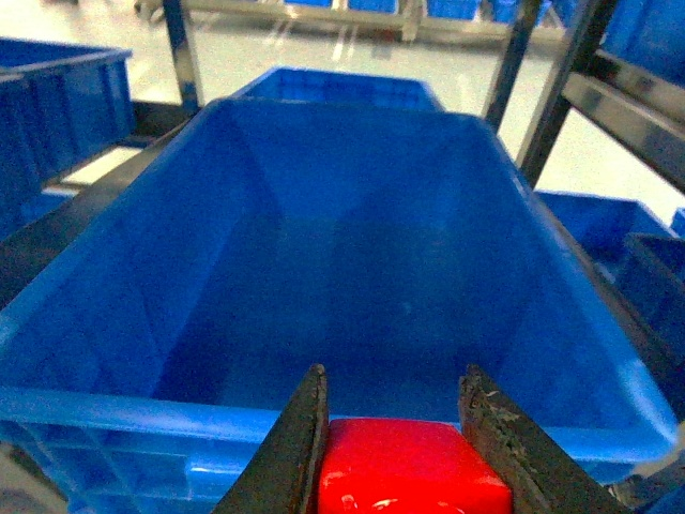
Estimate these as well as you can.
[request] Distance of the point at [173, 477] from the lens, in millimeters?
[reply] 211 mm
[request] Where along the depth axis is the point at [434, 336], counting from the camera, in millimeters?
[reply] 460 mm
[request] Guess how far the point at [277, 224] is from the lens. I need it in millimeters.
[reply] 594 mm
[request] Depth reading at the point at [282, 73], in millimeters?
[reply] 914 mm
